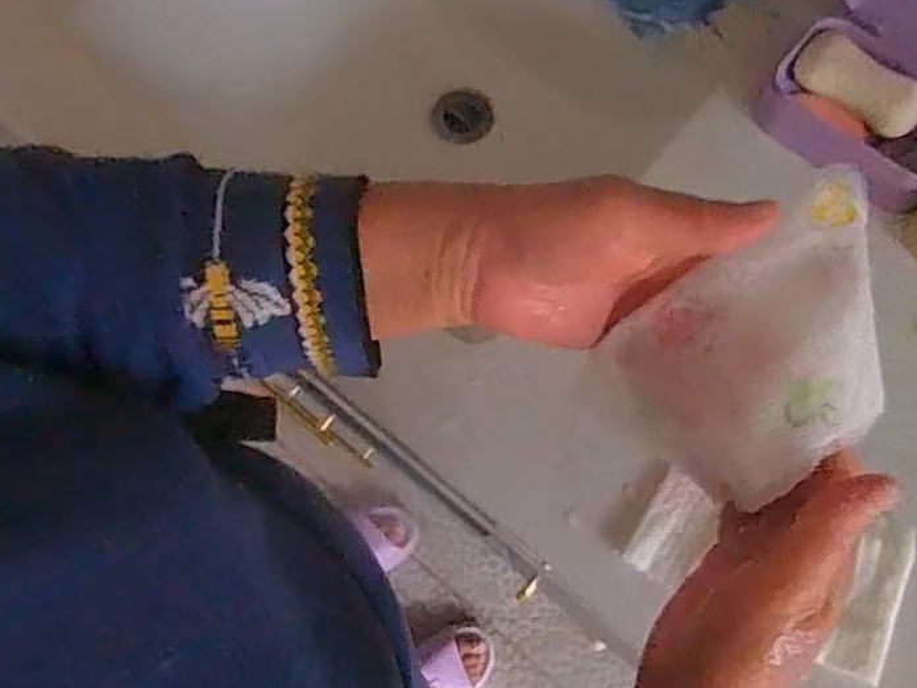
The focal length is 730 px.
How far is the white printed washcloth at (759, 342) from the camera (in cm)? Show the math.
Opposite edges: (604, 367), (860, 181)
Actual size ≈ 12.5 cm
Size in pixels = sqrt((860 - 604)^2 + (367 - 181)^2) = 316 px
Depth = focal length * actual size / size in pixels = 730 * 12.5 / 316 = 28.9 cm
